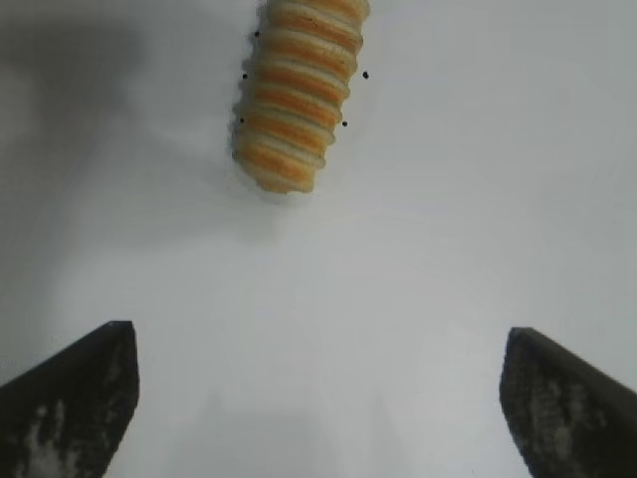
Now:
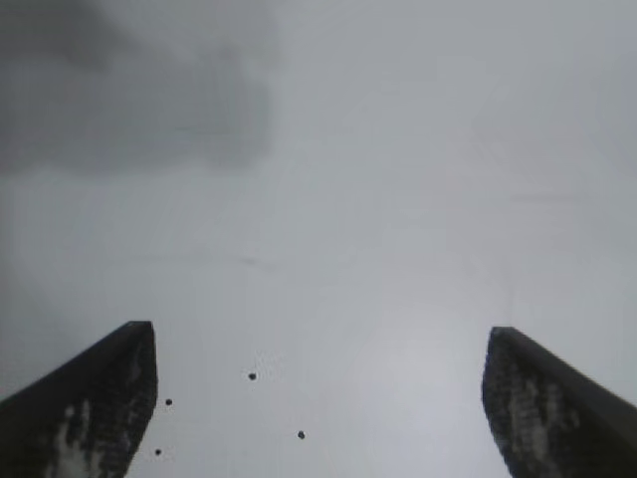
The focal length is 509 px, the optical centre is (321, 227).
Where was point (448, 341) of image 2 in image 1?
[496, 80]
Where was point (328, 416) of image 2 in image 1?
[367, 152]
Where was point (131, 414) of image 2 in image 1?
on the gripper
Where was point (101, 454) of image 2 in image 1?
on the gripper
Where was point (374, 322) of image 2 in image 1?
[420, 57]
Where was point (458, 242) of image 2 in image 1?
out of view
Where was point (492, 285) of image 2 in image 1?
[544, 24]
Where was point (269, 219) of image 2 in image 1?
out of view
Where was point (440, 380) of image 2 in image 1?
[485, 120]
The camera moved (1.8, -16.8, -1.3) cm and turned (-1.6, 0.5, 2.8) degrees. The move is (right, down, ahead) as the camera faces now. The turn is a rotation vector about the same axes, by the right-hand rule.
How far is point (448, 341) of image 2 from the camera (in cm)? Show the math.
In image 1: (496, 80)
Lens distortion: small
With the camera's turn undone = (496, 80) rotated by (1.6, -0.5, -2.8) degrees = (485, 57)
Parallax in y = 57 − 341 = -284 px
Pixels from centre = 57 − 227 = -170 px
Depth = (focal length × move down − pixels from centre × move ahead) / parallax = (509 × (-16.8) − (-170) × (-1.3)) / (-284) = (-8551.2 − 221) / (-284) = -8772.2 / (-284) = 30.9 cm
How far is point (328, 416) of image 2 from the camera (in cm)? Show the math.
In image 1: (367, 152)
Lens distortion: small
With the camera's turn undone = (367, 152) rotated by (1.6, -0.5, -2.8) degrees = (359, 135)
Parallax in y = 135 − 416 = -281 px
Pixels from centre = 135 − 227 = -92 px
Depth = (focal length × move down − pixels from centre × move ahead) / parallax = (509 × (-16.8) − (-92) × (-1.3)) / (-281) = (-8551.2 − 119.6) / (-281) = -8670.8 / (-281) = 30.9 cm
